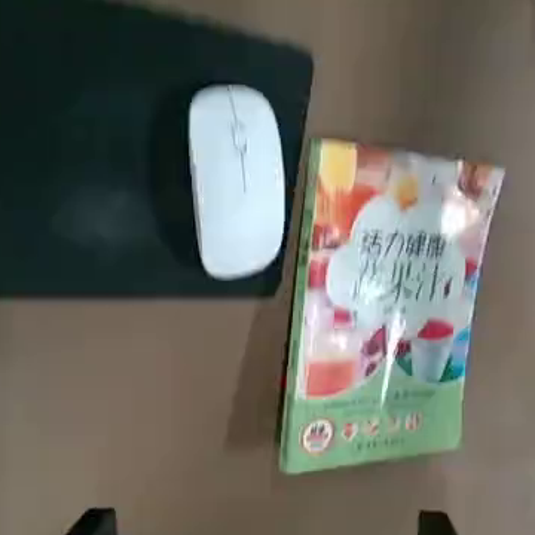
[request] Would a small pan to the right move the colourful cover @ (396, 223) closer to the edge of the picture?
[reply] No
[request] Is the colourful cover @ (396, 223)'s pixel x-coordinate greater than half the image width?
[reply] Yes
